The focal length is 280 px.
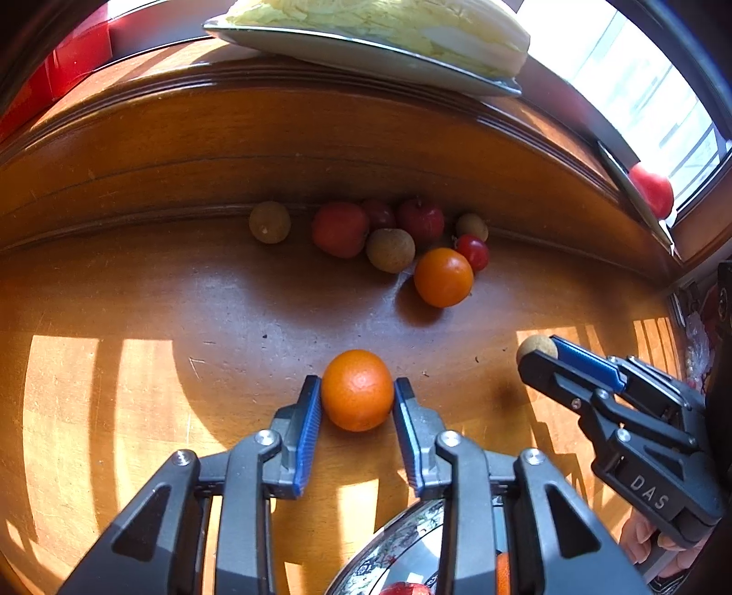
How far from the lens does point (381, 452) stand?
125 millimetres

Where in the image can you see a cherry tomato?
(472, 251)

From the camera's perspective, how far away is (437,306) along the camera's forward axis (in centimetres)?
15.1

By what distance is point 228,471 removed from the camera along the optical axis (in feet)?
0.207

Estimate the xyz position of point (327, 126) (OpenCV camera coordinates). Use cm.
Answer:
(-1.3, -9.2, 11.7)

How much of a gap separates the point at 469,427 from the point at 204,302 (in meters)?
0.160

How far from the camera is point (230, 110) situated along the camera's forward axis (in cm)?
9.7

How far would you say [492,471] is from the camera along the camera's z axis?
67 mm

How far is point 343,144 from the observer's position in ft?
0.420

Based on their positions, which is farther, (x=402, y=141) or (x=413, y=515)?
(x=402, y=141)

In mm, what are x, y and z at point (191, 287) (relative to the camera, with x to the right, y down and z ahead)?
(-89, -14, 136)

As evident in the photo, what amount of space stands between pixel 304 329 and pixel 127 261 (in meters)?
0.123

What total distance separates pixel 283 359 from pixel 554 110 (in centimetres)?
33.6

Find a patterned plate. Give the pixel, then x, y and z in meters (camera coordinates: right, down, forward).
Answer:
(403,549), at (0.024, 0.115, 0.098)

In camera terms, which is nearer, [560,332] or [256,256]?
[256,256]

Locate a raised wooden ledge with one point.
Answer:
(320,133)

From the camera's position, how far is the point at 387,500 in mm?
115

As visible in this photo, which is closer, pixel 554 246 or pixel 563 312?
pixel 563 312

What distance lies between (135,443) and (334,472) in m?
0.102

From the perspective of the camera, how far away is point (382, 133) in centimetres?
12.3
